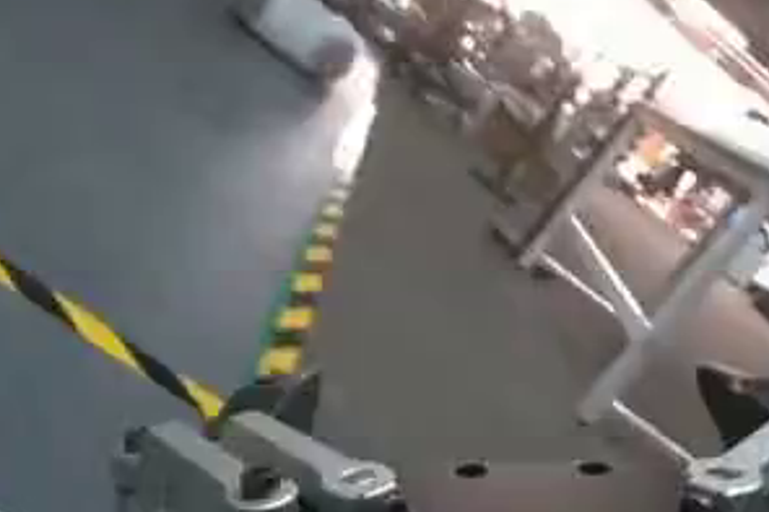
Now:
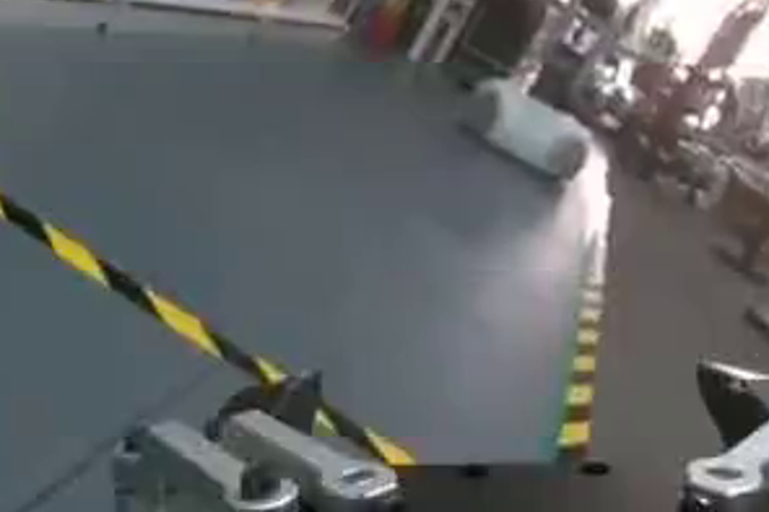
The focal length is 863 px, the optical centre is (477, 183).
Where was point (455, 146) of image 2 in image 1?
[215, 32]
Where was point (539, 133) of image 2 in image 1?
[306, 29]
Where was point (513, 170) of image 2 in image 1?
[273, 63]
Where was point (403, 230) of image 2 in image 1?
[138, 102]
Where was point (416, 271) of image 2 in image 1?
[145, 145]
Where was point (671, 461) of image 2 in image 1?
[389, 354]
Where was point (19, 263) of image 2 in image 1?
out of view
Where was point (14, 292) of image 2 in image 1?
out of view
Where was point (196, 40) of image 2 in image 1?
out of view
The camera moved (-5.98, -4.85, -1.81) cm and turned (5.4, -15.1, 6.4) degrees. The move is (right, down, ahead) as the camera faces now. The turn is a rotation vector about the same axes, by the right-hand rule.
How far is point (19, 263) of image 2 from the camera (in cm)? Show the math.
Match in image 1: out of view, so can't triangulate
Depth ≈ 107.3 cm
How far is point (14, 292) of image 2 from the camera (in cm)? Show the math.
Match in image 1: out of view, so can't triangulate
Depth ≈ 101.2 cm
